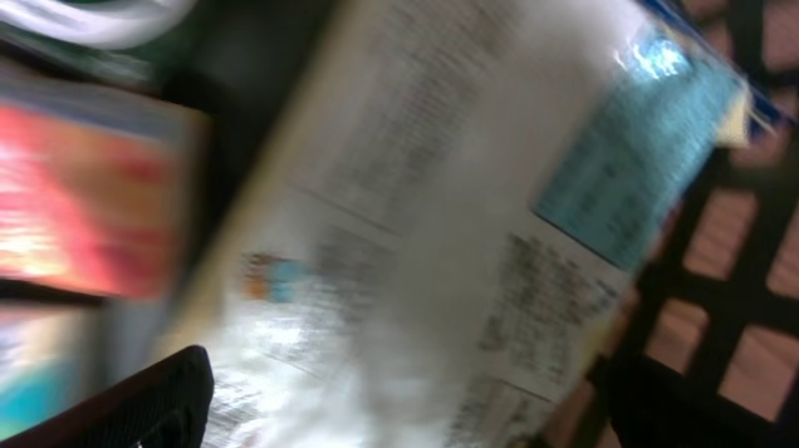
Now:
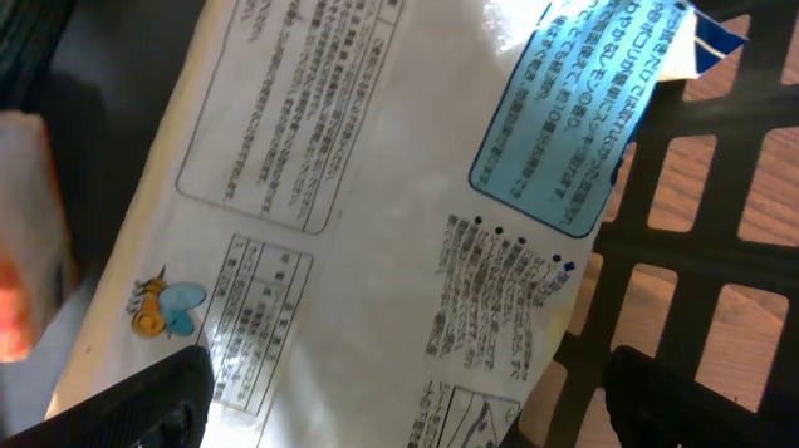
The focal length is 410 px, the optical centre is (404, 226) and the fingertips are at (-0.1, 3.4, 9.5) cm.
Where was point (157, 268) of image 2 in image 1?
[264, 245]
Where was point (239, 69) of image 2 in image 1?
[354, 94]
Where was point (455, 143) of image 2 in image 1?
[521, 175]
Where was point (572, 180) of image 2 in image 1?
[623, 218]
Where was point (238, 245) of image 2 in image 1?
[331, 237]
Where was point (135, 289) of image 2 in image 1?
[242, 260]
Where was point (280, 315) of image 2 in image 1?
[360, 299]
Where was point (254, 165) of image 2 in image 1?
[353, 170]
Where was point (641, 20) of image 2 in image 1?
[702, 93]
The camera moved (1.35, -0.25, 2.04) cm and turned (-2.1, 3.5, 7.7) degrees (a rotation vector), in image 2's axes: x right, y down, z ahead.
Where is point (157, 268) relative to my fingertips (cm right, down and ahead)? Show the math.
Same point in image 1: (264, 245)
Lens distortion: small
Corrected for the turn = (264, 245) rotated by (2.1, -3.5, -7.7) degrees = (239, 251)
Shift in x = 239 - 157 = 82 px
Pixels from centre = 239 - 404 = -165 px
Depth = (focal length * move right - pixels from centre * move ahead) / shift = (410 * 1.35 - (-165) * 2.04) / 82 = (553.5 - (-336.6)) / 82 = 890.1 / 82 = 10.9 cm
Right of the camera = (x - centre x) * depth / focal length = (157 - 404) * 10.9 / 410 = -6.6 cm
Down from the camera = (y - centre y) * depth / focal length = (268 - 226) * 10.9 / 410 = 1.1 cm
Offset = (right, down, depth) - fingertips = (-6.6, 1.1, 10.9) - (-0.1, 3.4, 9.5) = (-6.5, -2.3, 1.4) cm
Is that point where the fingertips would close? no
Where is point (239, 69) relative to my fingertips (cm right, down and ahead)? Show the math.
Same point in image 1: (354, 94)
Lens distortion: small
Corrected for the turn = (354, 94) rotated by (2.1, -3.5, -7.7) degrees = (309, 86)
Shift in x = 309 - 239 = 70 px
Pixels from centre = 309 - 404 = -95 px
Depth = (focal length * move right - pixels from centre * move ahead) / shift = (410 * 1.35 - (-95) * 2.04) / 70 = (553.5 - (-193.8)) / 70 = 747.3 / 70 = 10.7 cm
Right of the camera = (x - centre x) * depth / focal length = (239 - 404) * 10.7 / 410 = -4.3 cm
Down from the camera = (y - centre y) * depth / focal length = (69 - 226) * 10.7 / 410 = -4.1 cm
Offset = (right, down, depth) - fingertips = (-4.3, -4.1, 10.7) - (-0.1, 3.4, 9.5) = (-4.2, -7.5, 1.2) cm
Is that point where the fingertips would close? no
